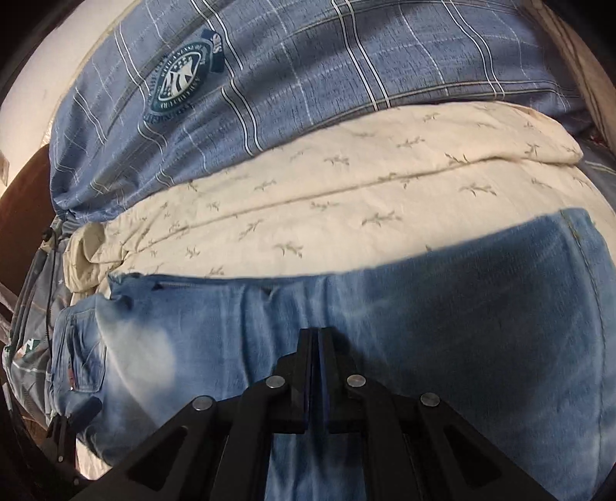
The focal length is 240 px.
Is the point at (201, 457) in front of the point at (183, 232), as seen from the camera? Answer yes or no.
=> yes
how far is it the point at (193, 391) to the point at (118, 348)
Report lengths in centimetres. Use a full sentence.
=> Measured point to point, the point at (193, 391) and the point at (118, 348) are 12.6 centimetres apart.
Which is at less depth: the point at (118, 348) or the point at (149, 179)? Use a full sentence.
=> Comparing the point at (118, 348) with the point at (149, 179), the nearer to the camera is the point at (118, 348).
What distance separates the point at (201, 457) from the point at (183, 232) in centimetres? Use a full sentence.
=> The straight-line distance between the point at (201, 457) and the point at (183, 232) is 25.3 centimetres.
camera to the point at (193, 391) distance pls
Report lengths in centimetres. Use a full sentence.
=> Measured from the camera, the point at (193, 391) is 12.2 centimetres away.
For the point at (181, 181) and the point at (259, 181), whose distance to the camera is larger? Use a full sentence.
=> Of the two, the point at (181, 181) and the point at (259, 181), the farther is the point at (181, 181).
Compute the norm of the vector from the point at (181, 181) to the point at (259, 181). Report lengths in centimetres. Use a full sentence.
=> Measured in 3D, the distance from the point at (181, 181) to the point at (259, 181) is 16.7 centimetres.
